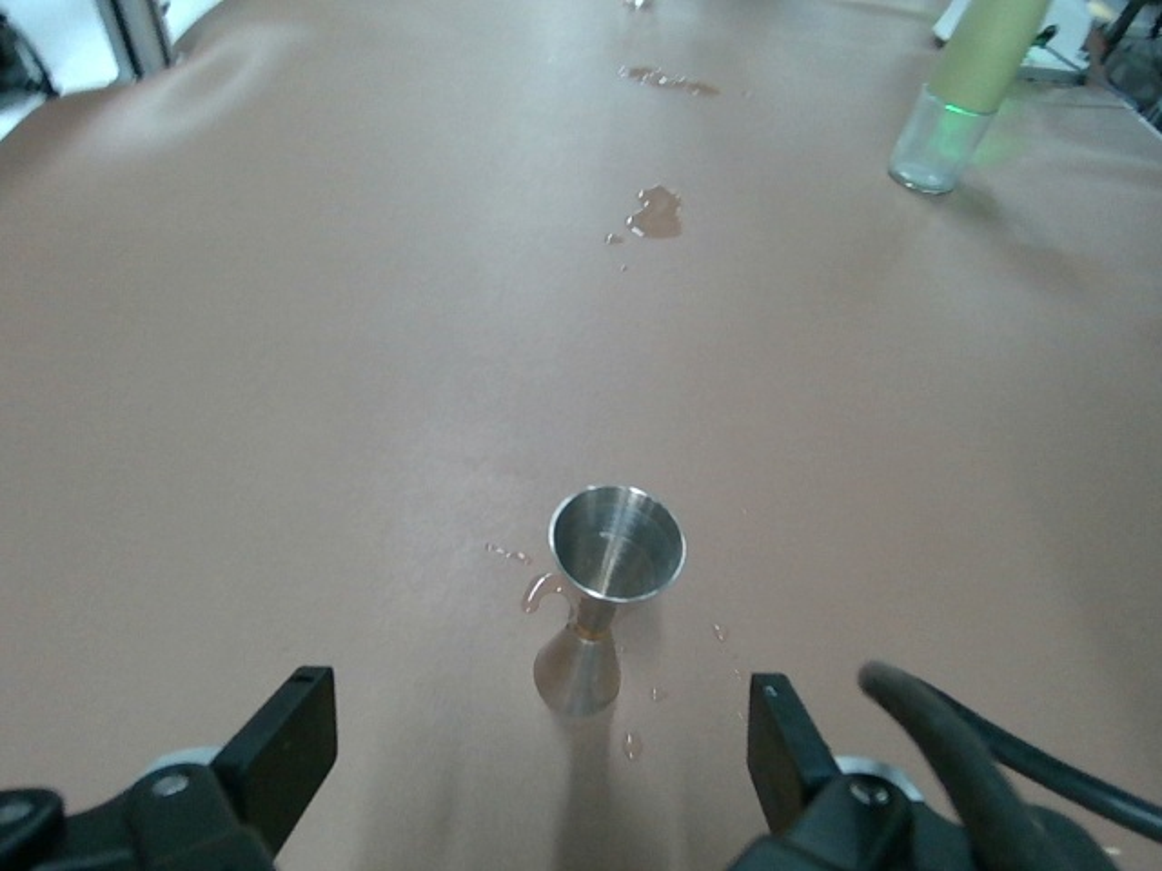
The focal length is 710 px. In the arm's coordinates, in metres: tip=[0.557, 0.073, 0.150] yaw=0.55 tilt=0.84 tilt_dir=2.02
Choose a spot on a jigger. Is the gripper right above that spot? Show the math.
Jigger: at (614, 539)
Going straight down, the gripper lands at: (521, 862)
Offset right in the image ≈ 0.028 m
Offset up in the image ≈ 0.090 m
Image right, in the arm's axes = (cos(yaw), sin(yaw)) = (cos(0.55), sin(0.55)) = (0.853, 0.523)
Image up, in the arm's axes = (-sin(yaw), cos(yaw)) = (-0.523, 0.853)
Move = offset right * image right + offset up * image up = 0.028 * (0.853, 0.523) + 0.090 * (-0.523, 0.853) = (-0.023, 0.091) m
Target = tip + move = (0.557, 0.073) + (-0.023, 0.091) = (0.534, 0.164) m
Length of the move = sqrt((-0.023)^2 + 0.091^2) = 0.094 m
Lined up (within 0.02 m)? 0.094 >= 0.02, so no
